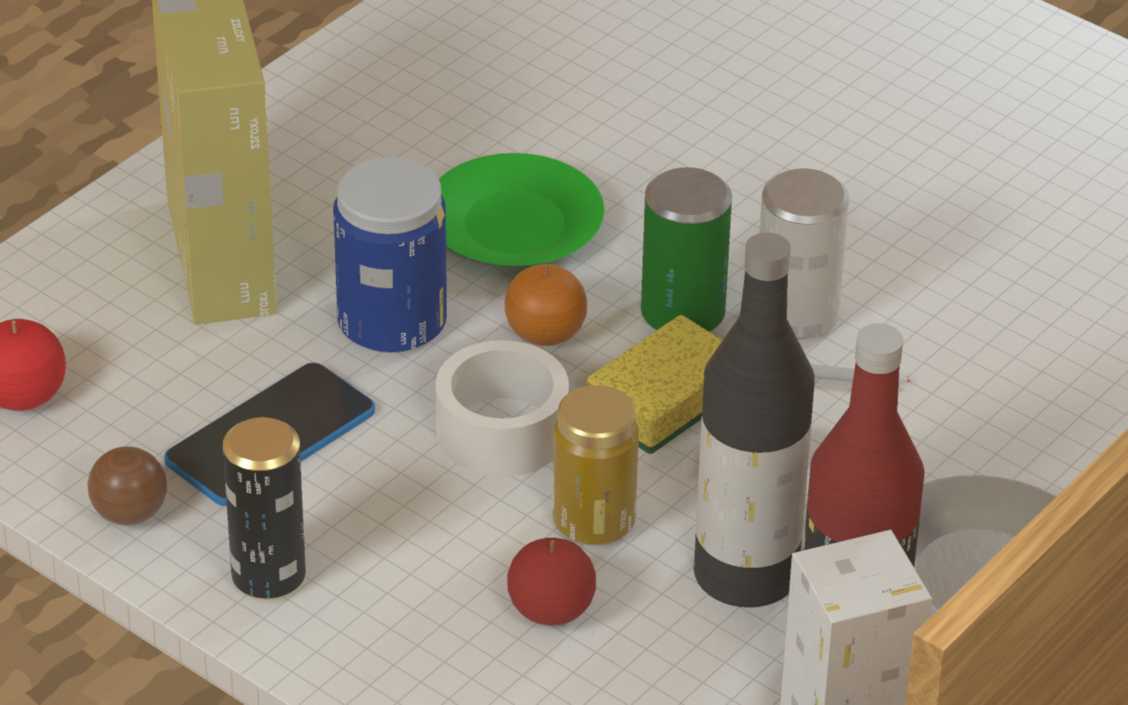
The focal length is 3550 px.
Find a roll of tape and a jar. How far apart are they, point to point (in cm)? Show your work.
Roll of tape: pixel (499, 380), depth ≈ 267.5 cm
Jar: pixel (390, 255), depth ≈ 265.2 cm
Gap across the image ≈ 12.4 cm
Depth gap = 267.5 − 265.2 = 2.3 cm
Distance = √(gap across the image² + depth gap²) = √(12.4² + 2.3²) = 12.6 cm
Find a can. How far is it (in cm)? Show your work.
Location: (264, 508)
Edge pixels: (227, 510), (302, 506)
Size in the image = √((302 − 227)² + (510 − 506)²) = 75 px
Physical size ≈ 5.2 cm
Distance = focal length × physical size / size in the image = 3550 × 5.2 / 75 = 246.1 cm
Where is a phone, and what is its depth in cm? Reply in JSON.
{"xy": [286, 400], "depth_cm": 266.9}
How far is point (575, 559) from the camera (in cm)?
247.9
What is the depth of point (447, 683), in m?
2.46
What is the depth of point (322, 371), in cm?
269.4
